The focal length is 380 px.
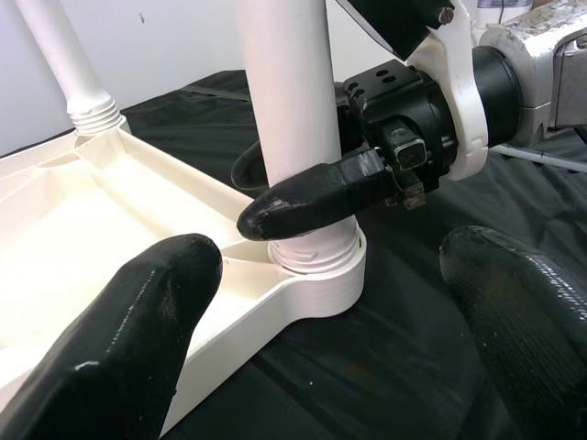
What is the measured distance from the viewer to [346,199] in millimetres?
150

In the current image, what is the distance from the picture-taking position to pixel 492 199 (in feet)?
0.904

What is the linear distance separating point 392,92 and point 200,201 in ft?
0.558

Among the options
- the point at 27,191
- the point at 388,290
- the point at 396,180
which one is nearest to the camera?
the point at 396,180

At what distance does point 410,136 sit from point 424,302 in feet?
0.340

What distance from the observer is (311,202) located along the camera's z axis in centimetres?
15.0

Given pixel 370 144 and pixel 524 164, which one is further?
pixel 524 164

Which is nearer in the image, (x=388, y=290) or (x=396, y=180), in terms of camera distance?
(x=396, y=180)

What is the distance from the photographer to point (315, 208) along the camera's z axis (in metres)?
0.151

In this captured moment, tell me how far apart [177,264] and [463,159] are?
130 mm

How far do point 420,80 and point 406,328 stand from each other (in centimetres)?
12.3

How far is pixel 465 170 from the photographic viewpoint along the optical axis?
0.164m

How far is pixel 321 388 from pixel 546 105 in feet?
0.522

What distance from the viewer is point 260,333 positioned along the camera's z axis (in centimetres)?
18.7

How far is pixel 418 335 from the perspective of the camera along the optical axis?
7.56 inches

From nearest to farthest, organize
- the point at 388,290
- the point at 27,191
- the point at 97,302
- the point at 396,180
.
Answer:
1. the point at 97,302
2. the point at 396,180
3. the point at 388,290
4. the point at 27,191

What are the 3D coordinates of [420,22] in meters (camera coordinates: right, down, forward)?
(0.045, -0.069, 0.133)

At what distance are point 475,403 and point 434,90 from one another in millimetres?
136

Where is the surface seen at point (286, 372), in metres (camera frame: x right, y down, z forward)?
(-0.004, 0.078, 0.186)

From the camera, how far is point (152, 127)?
0.457 metres

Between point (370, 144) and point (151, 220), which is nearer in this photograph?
point (370, 144)

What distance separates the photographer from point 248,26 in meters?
0.136

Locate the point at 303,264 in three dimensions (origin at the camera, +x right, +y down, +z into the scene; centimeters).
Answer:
(0.4, 2.4, 18.8)
